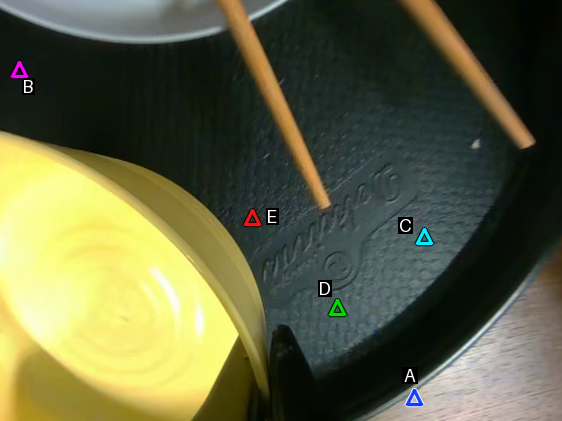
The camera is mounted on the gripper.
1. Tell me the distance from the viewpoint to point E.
I'd estimate 16.6 centimeters.
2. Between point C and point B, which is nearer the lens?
Point B is nearer the lens.
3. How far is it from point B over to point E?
They're about 10.5 centimeters apart.
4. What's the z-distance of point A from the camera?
20.0 centimeters or so.
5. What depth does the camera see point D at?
Roughly 18.0 centimeters from the viewpoint.
